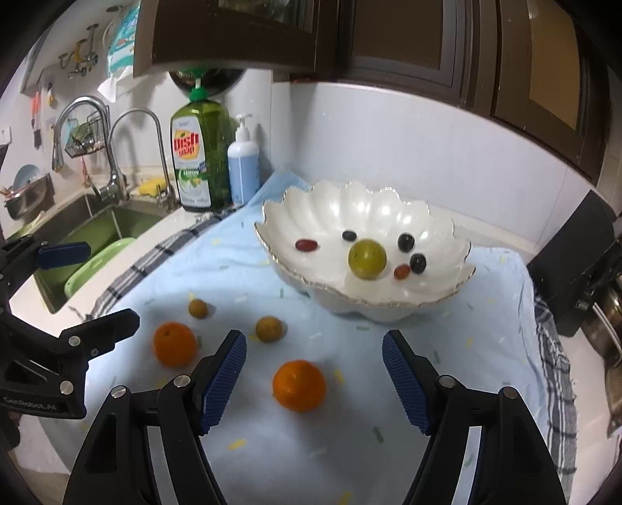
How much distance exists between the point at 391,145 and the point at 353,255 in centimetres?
22.3

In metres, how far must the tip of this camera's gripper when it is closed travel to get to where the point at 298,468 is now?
0.120

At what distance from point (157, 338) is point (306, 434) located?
15.8cm

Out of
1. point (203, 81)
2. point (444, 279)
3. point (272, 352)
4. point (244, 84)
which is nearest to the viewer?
point (272, 352)

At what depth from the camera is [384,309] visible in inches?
7.85

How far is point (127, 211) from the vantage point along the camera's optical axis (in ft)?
1.682

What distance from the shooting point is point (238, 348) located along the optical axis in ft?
0.342

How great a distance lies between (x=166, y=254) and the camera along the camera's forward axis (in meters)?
0.323

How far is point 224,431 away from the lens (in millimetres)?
155

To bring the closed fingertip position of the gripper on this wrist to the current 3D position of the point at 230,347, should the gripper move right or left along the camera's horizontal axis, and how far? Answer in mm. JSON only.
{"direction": "left", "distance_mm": 38}

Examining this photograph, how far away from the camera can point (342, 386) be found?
0.648 ft

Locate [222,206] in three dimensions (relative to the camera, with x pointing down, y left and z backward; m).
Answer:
(-0.123, 0.183, -0.445)

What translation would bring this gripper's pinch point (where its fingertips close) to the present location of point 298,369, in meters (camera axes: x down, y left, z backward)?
(0.044, 0.014, -0.049)

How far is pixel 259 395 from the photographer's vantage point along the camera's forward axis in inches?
7.32

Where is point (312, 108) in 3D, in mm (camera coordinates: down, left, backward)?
(-282, 3, -357)

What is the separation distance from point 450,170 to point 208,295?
1.396 feet

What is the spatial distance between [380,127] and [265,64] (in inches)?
8.44

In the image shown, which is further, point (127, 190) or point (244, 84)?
point (127, 190)

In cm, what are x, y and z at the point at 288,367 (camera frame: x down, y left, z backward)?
(8.1, 2.1, -18.1)

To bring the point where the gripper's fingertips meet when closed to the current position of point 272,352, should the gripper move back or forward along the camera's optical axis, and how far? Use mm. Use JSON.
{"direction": "forward", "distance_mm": 93}

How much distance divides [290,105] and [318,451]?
49.4 cm

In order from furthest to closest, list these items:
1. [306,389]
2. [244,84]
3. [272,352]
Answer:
[244,84], [272,352], [306,389]

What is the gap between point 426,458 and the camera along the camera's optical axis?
0.043 m

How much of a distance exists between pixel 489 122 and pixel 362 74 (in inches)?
11.52

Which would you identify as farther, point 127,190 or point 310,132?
point 127,190

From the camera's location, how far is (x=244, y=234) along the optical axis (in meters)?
0.381

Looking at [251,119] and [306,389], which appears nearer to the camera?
[306,389]
